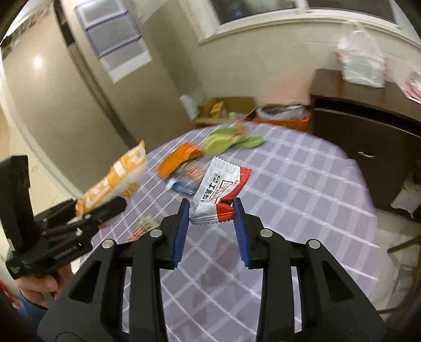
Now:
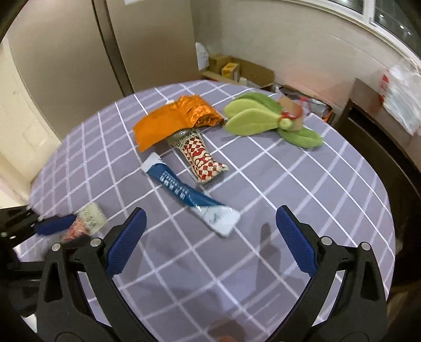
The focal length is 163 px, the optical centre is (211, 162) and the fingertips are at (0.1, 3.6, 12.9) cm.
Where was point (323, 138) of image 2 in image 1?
[268, 136]
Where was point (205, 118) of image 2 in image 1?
[193, 153]
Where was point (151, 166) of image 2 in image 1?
[172, 185]
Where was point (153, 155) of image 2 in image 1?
[172, 179]
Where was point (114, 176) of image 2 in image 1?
[153, 198]
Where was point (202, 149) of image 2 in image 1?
[195, 169]
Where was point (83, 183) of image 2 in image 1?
[132, 209]
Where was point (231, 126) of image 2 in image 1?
[209, 153]
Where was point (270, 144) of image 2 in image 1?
[233, 154]
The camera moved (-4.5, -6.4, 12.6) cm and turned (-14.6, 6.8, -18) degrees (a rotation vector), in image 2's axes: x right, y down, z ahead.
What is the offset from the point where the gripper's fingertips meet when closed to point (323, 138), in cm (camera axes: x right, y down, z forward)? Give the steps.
Match in image 1: (268, 136)
Lens distortion: too large to triangulate
Depth by eye ~ 17.1 cm
Right of the camera ~ 14.3 cm
Down from the camera ~ -3.0 cm
From the fingertips = (right, down, depth) - fingertips = (14.3, -3.0, 17.1) - (0.1, 3.6, 12.9) = (14.2, -6.6, 4.2) cm
If I closed now, would that point be between the fingertips? no
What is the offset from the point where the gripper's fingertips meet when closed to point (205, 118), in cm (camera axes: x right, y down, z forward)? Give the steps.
Match in image 1: (193, 153)
Lens distortion: small
Corrected for the turn = (193, 153) rotated by (14.6, -6.8, 18) degrees = (183, 101)
Shift in x = 183 - 205 = -22 px
Pixels from centre = 183 - 211 = -28 px
Depth = (focal length * move right - pixels from centre * move ahead) / shift = (163 * (-4.5) - (-28) * 12.6) / (-22) = (-733.5 - (-352.8)) / (-22) = -380.7 / (-22) = 17.3 cm
Right of the camera = (x - centre x) * depth / focal length = (205 - 211) * 17.3 / 163 = -0.6 cm
Down from the camera = (y - centre y) * depth / focal length = (118 - 162) * 17.3 / 163 = -4.7 cm
From the fingertips = (right, down, depth) - fingertips = (-0.6, -4.7, 17.3) - (0.1, 3.6, 12.9) = (-0.7, -8.3, 4.4) cm
If I closed now, would that point be between the fingertips? no
